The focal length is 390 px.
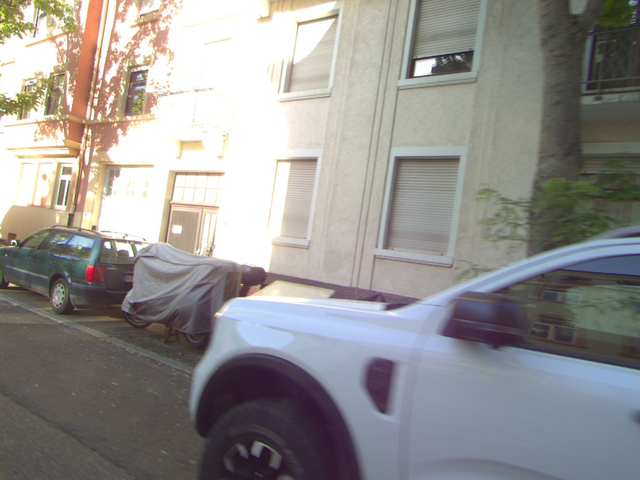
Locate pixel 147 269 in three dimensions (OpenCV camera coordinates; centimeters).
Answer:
(-268, 44, 611)

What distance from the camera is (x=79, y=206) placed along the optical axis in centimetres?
1398

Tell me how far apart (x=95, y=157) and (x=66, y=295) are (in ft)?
28.2

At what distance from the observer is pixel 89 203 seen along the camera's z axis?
13707mm

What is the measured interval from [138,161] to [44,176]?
238 inches

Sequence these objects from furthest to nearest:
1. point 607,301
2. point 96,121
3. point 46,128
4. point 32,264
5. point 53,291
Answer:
1. point 46,128
2. point 96,121
3. point 32,264
4. point 53,291
5. point 607,301

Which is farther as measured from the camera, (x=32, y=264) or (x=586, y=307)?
(x=32, y=264)

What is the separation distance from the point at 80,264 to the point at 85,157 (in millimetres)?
9105

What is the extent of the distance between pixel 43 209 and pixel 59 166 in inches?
70.0

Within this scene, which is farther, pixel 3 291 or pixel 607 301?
pixel 3 291

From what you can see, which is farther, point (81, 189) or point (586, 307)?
point (81, 189)

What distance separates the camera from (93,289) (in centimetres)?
651

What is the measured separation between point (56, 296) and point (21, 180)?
13098 millimetres

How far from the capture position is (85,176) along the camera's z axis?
1395 centimetres

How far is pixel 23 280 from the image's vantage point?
7.72 meters

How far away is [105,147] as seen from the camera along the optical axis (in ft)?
44.5

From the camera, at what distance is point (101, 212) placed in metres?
13.8

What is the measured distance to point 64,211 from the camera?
14710 millimetres

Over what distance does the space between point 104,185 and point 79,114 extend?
8.55 feet

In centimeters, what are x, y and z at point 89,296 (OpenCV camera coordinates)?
(-381, 90, 653)

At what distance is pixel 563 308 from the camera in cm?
159

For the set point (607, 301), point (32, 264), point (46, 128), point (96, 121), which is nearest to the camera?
point (607, 301)

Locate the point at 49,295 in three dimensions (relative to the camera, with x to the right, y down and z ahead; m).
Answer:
(-4.88, 0.96, 7.14)
